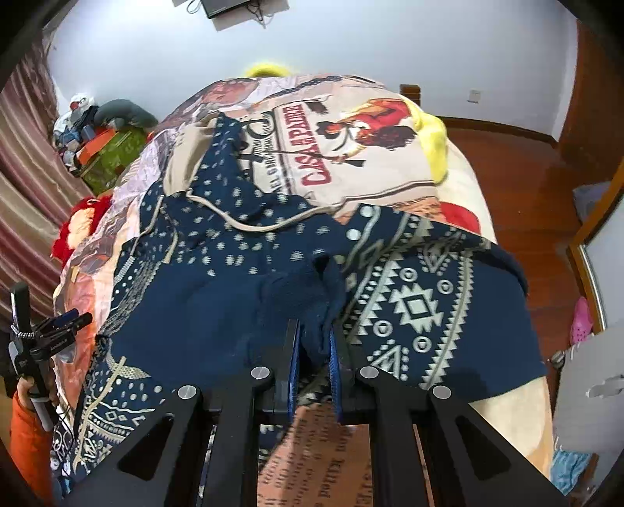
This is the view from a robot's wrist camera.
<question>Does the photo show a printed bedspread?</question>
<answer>yep</answer>
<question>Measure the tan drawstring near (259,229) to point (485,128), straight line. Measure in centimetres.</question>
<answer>176.2 cm</answer>
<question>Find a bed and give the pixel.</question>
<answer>(474,186)</answer>
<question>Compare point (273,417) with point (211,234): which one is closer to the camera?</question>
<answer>point (273,417)</answer>
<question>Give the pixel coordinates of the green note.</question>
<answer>I'd need a view that shows the green note, and this one doesn't.</answer>
